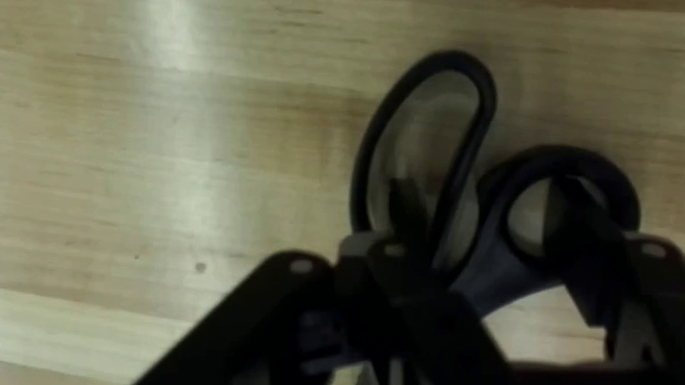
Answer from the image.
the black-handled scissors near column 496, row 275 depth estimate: 17.2 cm.
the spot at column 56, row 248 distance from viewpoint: 20.1 cm.
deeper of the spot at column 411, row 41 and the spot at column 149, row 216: The spot at column 149, row 216.
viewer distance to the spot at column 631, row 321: 11.0 cm.
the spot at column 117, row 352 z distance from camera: 20.8 cm.
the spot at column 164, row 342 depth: 20.4 cm.
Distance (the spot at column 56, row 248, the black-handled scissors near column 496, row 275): 13.7 cm.
